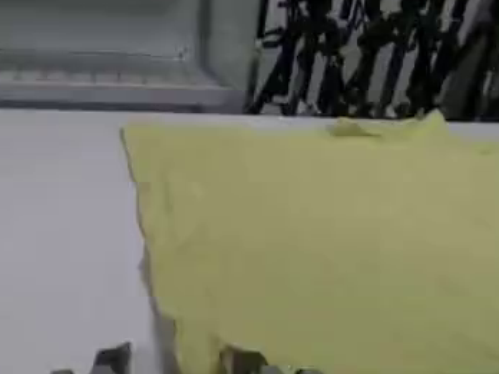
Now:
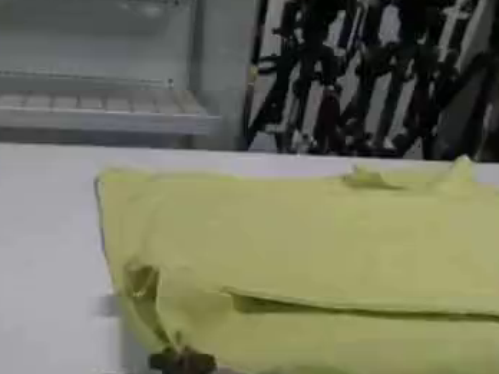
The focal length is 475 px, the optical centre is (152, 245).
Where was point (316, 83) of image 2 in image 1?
[319, 55]
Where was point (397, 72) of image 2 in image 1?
[400, 42]
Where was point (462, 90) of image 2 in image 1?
[463, 59]
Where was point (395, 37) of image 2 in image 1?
[396, 8]
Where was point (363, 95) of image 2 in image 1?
[366, 65]
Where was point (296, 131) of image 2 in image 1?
[300, 101]
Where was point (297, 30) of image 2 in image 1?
[302, 3]
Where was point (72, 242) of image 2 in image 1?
[103, 182]
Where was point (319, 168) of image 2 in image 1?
[311, 124]
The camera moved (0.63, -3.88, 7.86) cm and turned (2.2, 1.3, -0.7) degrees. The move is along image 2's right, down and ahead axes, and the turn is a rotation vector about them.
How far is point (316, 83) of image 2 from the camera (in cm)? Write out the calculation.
Same point in image 1: (319, 55)
Lens distortion: small
With the camera's turn undone = (319, 55) rotated by (-2.2, -1.3, 0.7) degrees = (307, 79)
Disparity in x = 307 − 316 = -9 px, too small to triangulate
Depth by eye ≈ 109.2 cm
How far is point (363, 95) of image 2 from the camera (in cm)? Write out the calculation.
Same point in image 1: (366, 65)
Lens distortion: small
With the camera's turn undone = (366, 65) rotated by (-2.2, -1.3, 0.7) degrees = (352, 90)
Disparity in x = 352 − 363 = -11 px
Pixels from centre = 352 − 152 = 200 px
Depth = (focal length × move right − pixels from centre × move ahead) ÷ disparity = (475 × 0.63 − 200 × 7.86) ÷ (-11) = (299.25 − 1572) ÷ (-11) = -1272.75 ÷ (-11) = 115.7 cm
